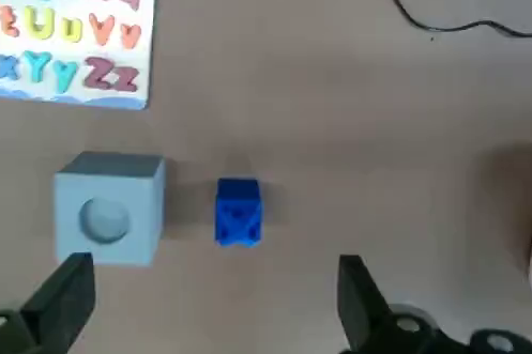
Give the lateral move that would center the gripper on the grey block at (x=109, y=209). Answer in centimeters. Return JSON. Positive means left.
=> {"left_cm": 12}
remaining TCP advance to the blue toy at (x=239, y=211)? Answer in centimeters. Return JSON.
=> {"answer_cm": 24}
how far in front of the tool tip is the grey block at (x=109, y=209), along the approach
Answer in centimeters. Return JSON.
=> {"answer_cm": 24}
